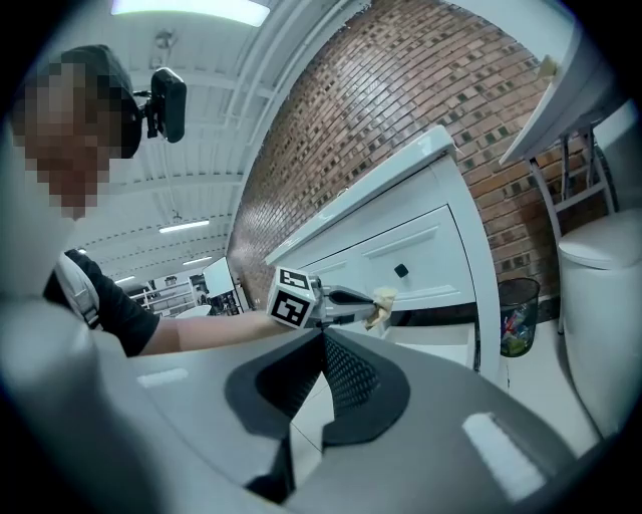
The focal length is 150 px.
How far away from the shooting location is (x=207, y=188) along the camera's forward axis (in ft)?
8.282

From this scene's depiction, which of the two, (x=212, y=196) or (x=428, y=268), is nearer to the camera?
(x=428, y=268)

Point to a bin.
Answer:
(517, 315)

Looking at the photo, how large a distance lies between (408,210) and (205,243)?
5.347m

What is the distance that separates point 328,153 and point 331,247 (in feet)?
2.904

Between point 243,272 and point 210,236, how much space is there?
1.544m

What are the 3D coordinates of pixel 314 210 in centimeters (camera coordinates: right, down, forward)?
(-7.1, -38.8, 128.4)

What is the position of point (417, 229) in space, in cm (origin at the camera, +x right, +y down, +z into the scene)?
(22.2, -6.0, 31.8)

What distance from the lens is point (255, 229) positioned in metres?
2.539

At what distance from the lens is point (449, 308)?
561mm

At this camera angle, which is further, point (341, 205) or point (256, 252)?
point (256, 252)

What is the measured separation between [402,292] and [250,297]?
460.0 cm

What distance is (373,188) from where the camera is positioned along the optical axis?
13.41 inches

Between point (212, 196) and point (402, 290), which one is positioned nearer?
point (402, 290)

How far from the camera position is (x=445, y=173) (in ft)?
0.790

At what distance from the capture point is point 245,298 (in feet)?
13.381

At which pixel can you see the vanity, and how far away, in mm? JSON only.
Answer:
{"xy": [422, 217], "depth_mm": 303}

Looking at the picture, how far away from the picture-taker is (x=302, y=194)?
4.461 ft

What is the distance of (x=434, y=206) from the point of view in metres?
0.280
